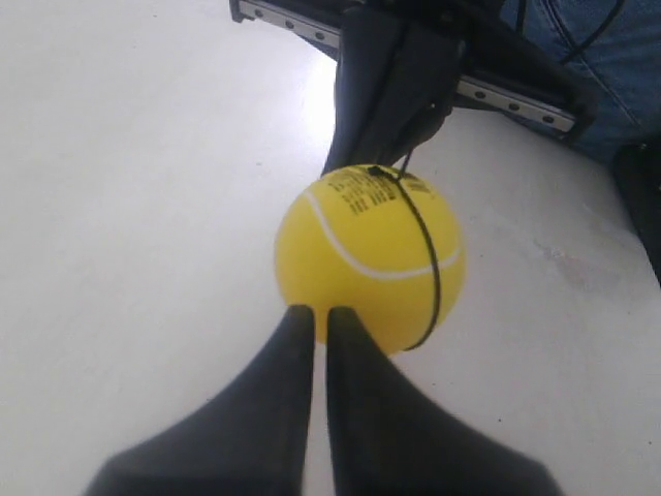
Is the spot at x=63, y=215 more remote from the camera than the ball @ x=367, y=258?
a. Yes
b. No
a
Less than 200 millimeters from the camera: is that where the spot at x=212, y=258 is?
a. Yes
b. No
b
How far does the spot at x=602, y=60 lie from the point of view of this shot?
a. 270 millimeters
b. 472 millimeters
b
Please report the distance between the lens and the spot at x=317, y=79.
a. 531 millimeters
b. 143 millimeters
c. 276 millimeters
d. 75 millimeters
a
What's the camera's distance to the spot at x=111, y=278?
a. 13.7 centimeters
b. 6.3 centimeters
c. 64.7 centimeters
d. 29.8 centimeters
d
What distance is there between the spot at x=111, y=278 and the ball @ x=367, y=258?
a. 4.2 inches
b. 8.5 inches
b
